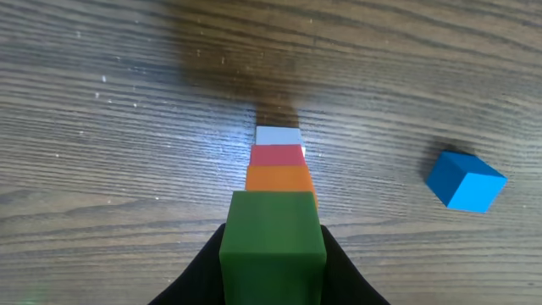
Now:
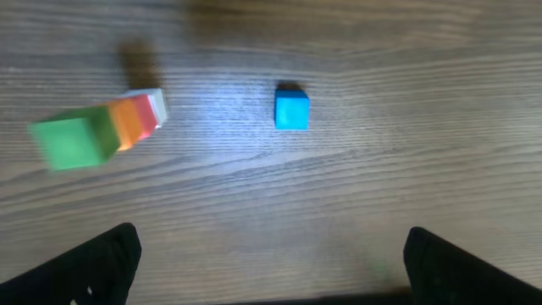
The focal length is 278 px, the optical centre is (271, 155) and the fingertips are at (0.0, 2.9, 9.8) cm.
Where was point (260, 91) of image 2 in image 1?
[422, 150]
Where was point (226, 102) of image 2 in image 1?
[376, 156]
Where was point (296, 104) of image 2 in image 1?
[487, 183]
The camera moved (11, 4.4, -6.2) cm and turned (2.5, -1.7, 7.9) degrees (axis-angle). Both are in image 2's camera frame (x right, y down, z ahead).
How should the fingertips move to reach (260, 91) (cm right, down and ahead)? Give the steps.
Match in image 1: (422, 150)
Lens distortion: small
With the camera's turn undone = (422, 150) rotated by (-2.5, 1.7, -7.9) degrees = (431, 141)
Shift in x = 431 - 260 = 171 px
Pixels from centre = 431 - 271 = 160 px
Depth = (focal length * move right - pixels from centre * move ahead) / shift = (278 * 11 - 160 * (-6.2)) / 171 = (3058 - (-992)) / 171 = 4050 / 171 = 23.7 cm
Right of the camera = (x - centre x) * depth / focal length = (260 - 271) * 23.7 / 278 = -0.9 cm
Down from the camera = (y - centre y) * depth / focal length = (91 - 155) * 23.7 / 278 = -5.5 cm
Offset = (right, down, depth) - fingertips = (-0.9, -5.5, 23.7) - (0.0, 2.9, 9.8) = (-0.9, -8.4, 13.9) cm
Between the fingers? no
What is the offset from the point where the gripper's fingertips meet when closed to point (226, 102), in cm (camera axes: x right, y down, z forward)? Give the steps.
Match in image 1: (376, 156)
Lens distortion: small
With the camera's turn undone = (376, 156) rotated by (-2.5, 1.7, -7.9) degrees = (385, 153)
Shift in x = 385 - 226 = 159 px
Pixels from centre = 385 - 271 = 114 px
Depth = (focal length * move right - pixels from centre * move ahead) / shift = (278 * 11 - 114 * (-6.2)) / 159 = (3058 - (-706.8)) / 159 = 3764.8 / 159 = 23.7 cm
Right of the camera = (x - centre x) * depth / focal length = (226 - 271) * 23.7 / 278 = -3.8 cm
Down from the camera = (y - centre y) * depth / focal length = (102 - 155) * 23.7 / 278 = -4.5 cm
Offset = (right, down, depth) - fingertips = (-3.8, -4.5, 23.7) - (0.0, 2.9, 9.8) = (-3.8, -7.4, 13.9) cm
Between the fingers? no
